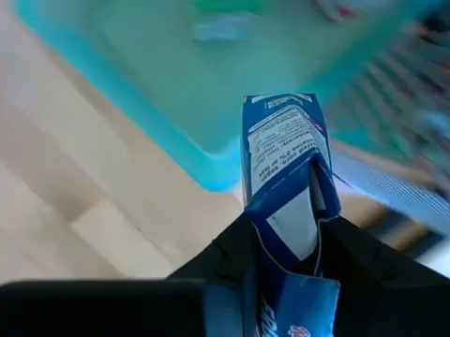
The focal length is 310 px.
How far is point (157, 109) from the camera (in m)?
0.270
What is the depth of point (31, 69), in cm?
24.6
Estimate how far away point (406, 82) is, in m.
0.206
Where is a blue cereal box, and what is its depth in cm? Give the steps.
Location: (292, 201)
Edges: (250, 218), (339, 213)
Span in pixels = sqrt((339 - 250)^2 + (218 - 213)^2) = 89 px
Actual span: about 2.5 cm
Depth = focal length * actual span / span in pixels = 310 * 2.5 / 89 = 8.7 cm
